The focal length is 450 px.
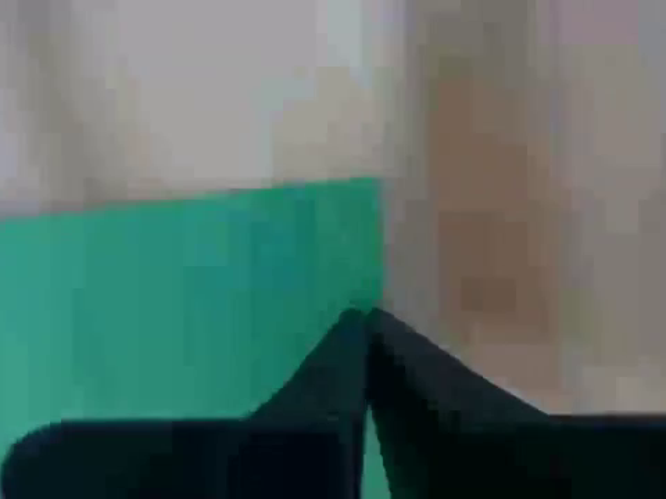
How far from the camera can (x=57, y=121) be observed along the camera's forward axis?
0.111 meters

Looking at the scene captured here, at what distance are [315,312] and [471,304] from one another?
40 mm

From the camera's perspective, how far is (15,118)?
0.111 m

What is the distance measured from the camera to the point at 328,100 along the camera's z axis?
0.346 ft

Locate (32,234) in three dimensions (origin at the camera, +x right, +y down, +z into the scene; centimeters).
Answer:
(-7.9, -0.4, 11.6)

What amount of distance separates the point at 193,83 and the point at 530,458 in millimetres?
102

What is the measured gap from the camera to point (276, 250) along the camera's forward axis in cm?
11.3

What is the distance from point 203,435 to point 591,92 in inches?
4.24

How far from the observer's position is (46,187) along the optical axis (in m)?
0.115

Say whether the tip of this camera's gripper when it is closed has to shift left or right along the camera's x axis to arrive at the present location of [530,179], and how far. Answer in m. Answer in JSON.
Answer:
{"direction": "right", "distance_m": 0.037}

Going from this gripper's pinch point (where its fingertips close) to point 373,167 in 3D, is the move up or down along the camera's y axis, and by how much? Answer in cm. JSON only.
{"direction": "up", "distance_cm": 4.0}

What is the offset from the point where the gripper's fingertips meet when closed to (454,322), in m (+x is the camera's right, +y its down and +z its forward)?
(0.022, -0.001, 0.006)

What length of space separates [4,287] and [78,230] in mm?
27

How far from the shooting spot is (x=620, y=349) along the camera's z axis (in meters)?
0.114

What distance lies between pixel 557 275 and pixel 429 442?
67 millimetres

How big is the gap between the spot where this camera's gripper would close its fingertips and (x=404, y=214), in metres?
0.030

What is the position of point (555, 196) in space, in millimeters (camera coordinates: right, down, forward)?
(53, -13, 107)

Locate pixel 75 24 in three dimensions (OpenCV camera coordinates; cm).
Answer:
(-6.1, -5.3, 10.5)

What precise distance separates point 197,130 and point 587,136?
0.092 m

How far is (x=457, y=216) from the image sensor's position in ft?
0.359

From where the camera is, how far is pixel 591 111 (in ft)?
0.335

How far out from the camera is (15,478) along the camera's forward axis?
36mm
